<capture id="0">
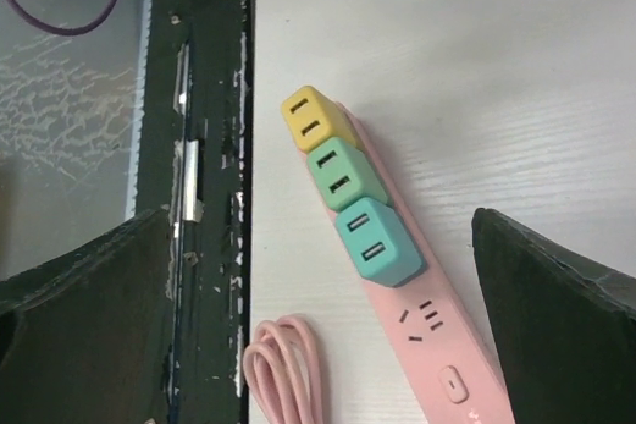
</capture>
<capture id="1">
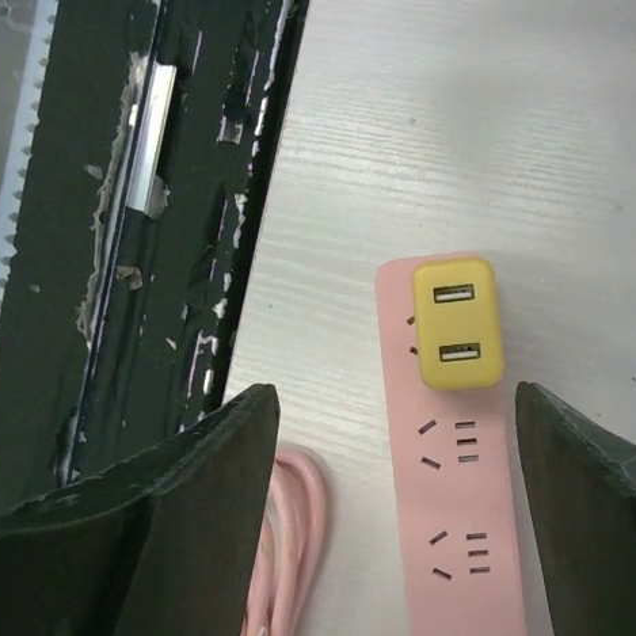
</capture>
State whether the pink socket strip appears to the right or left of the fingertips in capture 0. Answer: right
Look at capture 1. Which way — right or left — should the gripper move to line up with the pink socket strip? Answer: right
